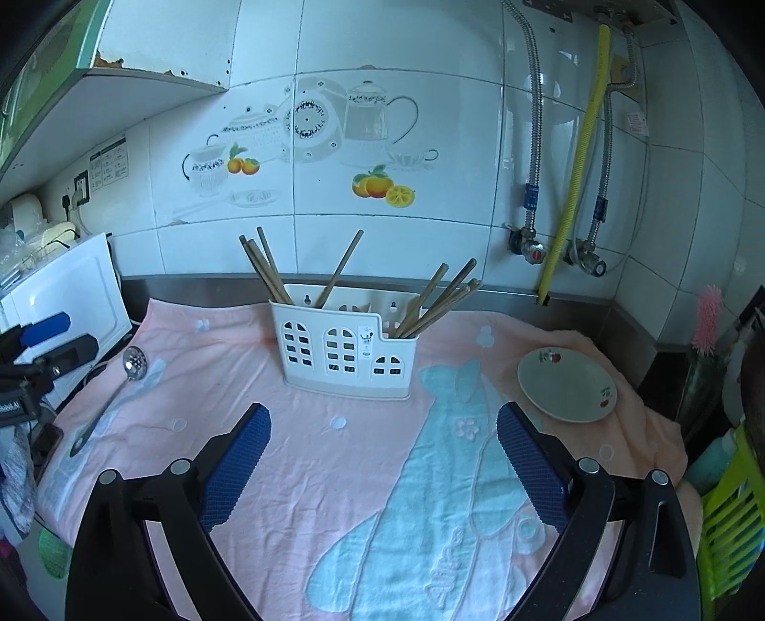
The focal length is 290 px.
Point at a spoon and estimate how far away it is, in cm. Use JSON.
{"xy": [134, 358], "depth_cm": 39.1}
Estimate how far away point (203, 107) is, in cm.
34.0
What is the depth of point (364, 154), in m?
0.400
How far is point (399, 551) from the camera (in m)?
0.229
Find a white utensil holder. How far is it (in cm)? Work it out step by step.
Pixel: (333, 350)
Edges: (276, 336), (415, 347)
Size in pixels = √((415 - 276)² + (347 - 336)²) = 139 px
Actual size ≈ 18.9 cm
Distance = focal length × actual size / size in pixels = 290 × 18.9 / 139 = 39.4 cm
